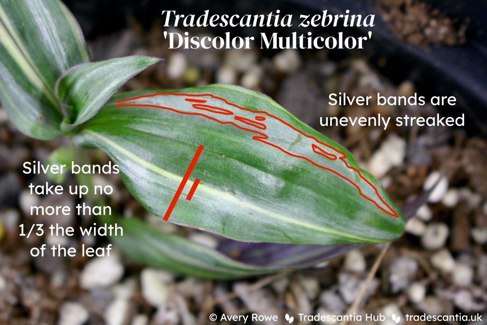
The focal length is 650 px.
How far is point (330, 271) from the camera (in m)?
0.148
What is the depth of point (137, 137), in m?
0.108
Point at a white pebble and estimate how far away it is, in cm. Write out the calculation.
Pixel: (102, 272)
Endpoints: (80, 282), (121, 263)
Size in the image = sqrt((121 - 80)^2 + (282 - 263)^2) = 45 px
True size ≈ 1.0 cm
Distance from the camera = focal length * true size / size in the image = 650 * 1.0 / 45 = 14.4 cm
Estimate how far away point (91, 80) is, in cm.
11.1
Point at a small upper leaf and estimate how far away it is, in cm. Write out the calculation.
Pixel: (96, 84)
Endpoints: (64, 103), (154, 57)
Size in the image = sqrt((154 - 64)^2 + (103 - 57)^2) = 101 px
True size ≈ 1.7 cm
Distance from the camera = focal length * true size / size in the image = 650 * 1.7 / 101 = 10.9 cm
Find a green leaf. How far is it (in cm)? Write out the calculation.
Pixel: (242, 167)
Endpoints: (88, 121), (403, 221)
Size in the image = sqrt((403 - 88)^2 + (221 - 121)^2) = 330 px
True size ≈ 5.3 cm
Distance from the camera = focal length * true size / size in the image = 650 * 5.3 / 330 = 10.4 cm
